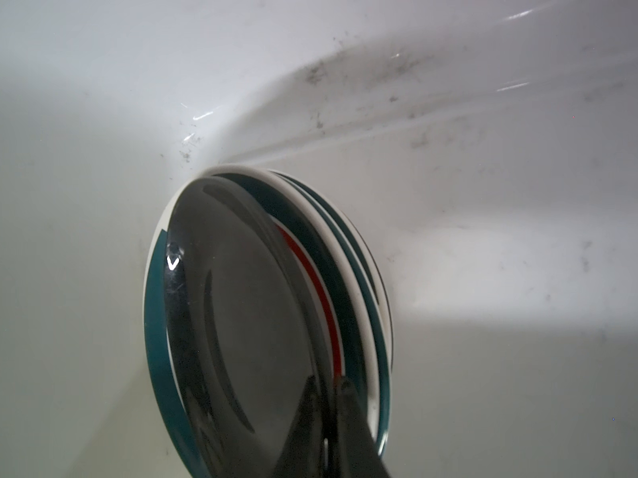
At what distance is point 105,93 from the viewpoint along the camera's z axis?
6.48 inches

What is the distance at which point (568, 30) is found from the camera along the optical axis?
106 millimetres

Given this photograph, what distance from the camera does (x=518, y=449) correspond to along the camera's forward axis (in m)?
0.127

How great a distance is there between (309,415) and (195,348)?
0.388ft

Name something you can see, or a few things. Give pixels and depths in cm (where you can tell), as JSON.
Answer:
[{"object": "bin", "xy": [62, 124], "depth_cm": 16.1}, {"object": "black plate", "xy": [237, 331]}, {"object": "stacked plates", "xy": [369, 290]}]

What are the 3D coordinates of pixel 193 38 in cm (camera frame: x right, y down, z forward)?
(-6.1, -9.3, 13.2)

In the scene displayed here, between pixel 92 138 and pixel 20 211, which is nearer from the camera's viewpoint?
pixel 20 211

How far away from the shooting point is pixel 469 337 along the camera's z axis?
13.3cm

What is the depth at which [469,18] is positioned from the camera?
0.376 ft

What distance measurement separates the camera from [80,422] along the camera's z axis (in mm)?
171

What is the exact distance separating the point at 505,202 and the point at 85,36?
212 millimetres

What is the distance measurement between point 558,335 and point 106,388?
0.264 metres

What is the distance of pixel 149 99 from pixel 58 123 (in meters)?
0.050

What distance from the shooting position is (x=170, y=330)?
17.1 centimetres

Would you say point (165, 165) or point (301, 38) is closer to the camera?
point (301, 38)

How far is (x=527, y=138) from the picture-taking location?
0.118 m

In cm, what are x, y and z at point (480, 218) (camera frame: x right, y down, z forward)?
(7.9, -0.9, 12.8)

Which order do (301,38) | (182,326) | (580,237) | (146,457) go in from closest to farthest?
(580,237) < (301,38) < (182,326) < (146,457)
